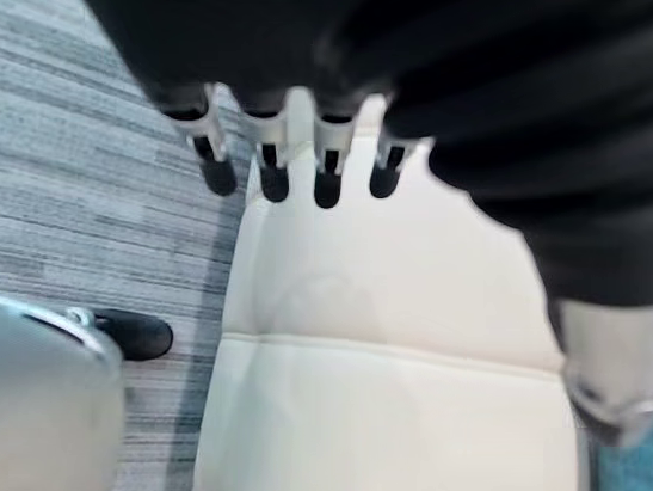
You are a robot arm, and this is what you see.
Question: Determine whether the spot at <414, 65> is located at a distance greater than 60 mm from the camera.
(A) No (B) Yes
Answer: B

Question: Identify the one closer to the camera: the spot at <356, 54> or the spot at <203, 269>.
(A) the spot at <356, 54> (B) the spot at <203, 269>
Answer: A

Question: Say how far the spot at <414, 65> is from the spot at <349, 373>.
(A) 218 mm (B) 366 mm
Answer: A

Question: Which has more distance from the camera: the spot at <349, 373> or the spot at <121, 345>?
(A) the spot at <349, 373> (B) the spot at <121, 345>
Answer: B

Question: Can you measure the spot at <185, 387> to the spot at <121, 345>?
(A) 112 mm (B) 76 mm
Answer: A

